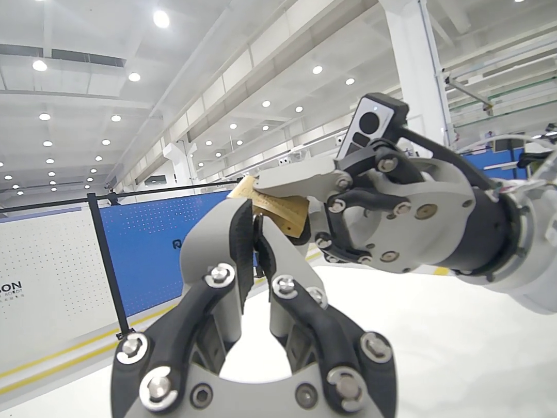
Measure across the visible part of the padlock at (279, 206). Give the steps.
Physical size ≈ 4.6 cm
Edge pixels: (240, 180), (305, 223)
Apparent size = sqrt((305 - 240)^2 + (223 - 180)^2) = 78 px
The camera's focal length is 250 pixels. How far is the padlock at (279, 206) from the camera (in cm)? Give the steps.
Distance = focal length * physical size / apparent size = 250 * 4.6 / 78 = 14.7 cm
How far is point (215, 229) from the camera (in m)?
0.103
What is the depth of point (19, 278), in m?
1.602
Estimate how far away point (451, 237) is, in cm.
14.2
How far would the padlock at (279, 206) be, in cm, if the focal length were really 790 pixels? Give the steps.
Distance = focal length * physical size / apparent size = 790 * 4.6 / 78 = 46.6 cm
